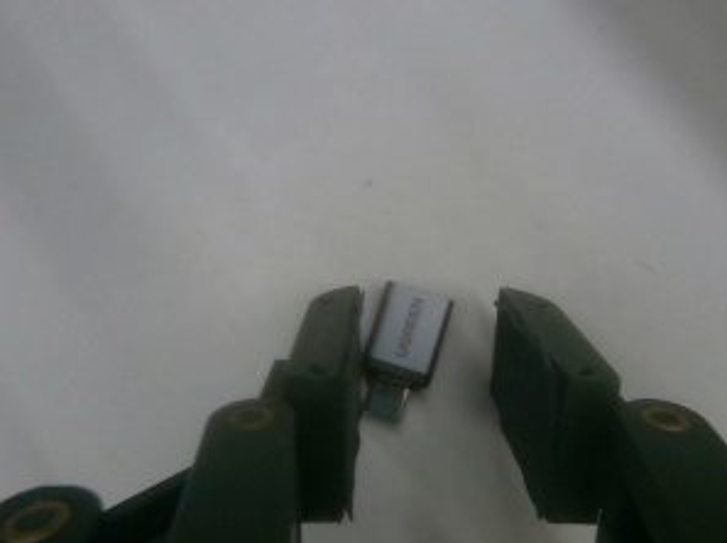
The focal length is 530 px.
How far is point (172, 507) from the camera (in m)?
0.06
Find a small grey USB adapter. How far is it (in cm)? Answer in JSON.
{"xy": [410, 331], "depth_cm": 9.4}
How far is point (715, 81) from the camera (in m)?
0.12
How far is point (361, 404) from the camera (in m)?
0.10
